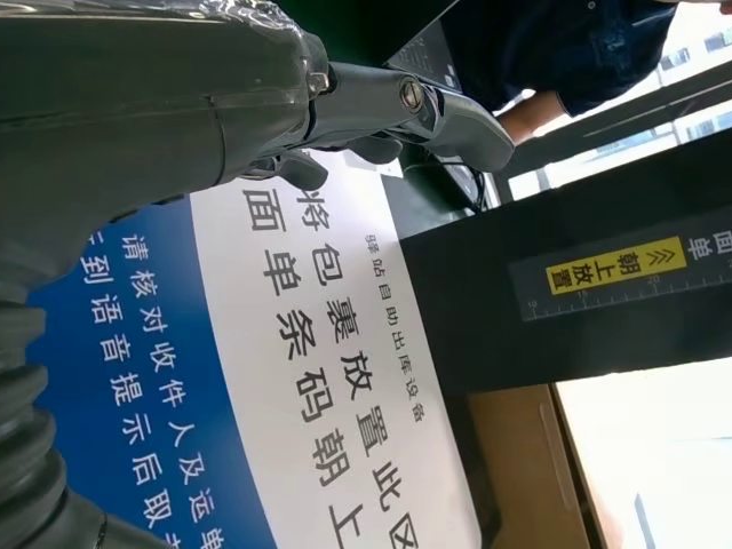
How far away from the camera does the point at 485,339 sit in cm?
42.7

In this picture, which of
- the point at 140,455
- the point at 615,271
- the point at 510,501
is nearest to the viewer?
the point at 140,455

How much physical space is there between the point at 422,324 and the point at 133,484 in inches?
11.46

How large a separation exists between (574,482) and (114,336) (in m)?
0.45

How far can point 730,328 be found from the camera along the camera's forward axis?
1.060ft

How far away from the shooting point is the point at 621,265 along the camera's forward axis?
359mm

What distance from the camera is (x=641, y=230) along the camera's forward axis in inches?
13.71

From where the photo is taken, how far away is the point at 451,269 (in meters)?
0.44

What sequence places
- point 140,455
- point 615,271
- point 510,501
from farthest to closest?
point 510,501, point 615,271, point 140,455

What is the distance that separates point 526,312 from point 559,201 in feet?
0.31

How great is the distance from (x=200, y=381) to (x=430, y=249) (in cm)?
25.0

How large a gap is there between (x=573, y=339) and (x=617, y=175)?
0.424 ft

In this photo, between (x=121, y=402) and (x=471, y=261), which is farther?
(x=471, y=261)

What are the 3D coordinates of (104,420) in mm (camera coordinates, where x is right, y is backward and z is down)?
(-112, -213, 63)

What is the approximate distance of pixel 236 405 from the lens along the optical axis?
27.1 centimetres

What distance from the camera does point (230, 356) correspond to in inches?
10.92

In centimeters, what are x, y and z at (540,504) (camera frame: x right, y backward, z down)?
(17.6, -48.5, 23.3)

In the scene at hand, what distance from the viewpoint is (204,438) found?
0.25 metres

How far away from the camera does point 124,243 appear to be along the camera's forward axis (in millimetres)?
245

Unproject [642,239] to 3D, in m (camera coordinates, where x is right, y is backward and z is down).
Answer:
(0.201, -0.349, -0.025)

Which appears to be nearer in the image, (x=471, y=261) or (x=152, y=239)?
(x=152, y=239)

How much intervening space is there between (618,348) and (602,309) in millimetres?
32
